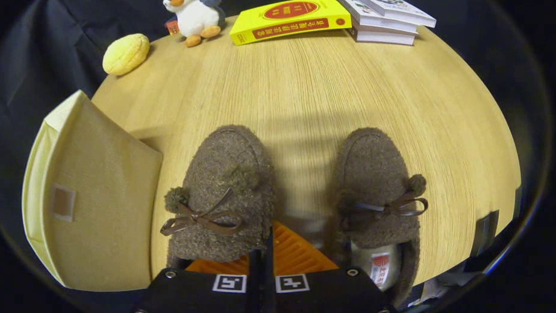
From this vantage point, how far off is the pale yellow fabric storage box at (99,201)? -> 142 mm
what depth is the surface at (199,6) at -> 340 mm
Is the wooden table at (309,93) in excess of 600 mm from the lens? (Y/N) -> N
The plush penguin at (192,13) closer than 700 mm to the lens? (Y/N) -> Y
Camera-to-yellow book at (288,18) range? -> 318 mm
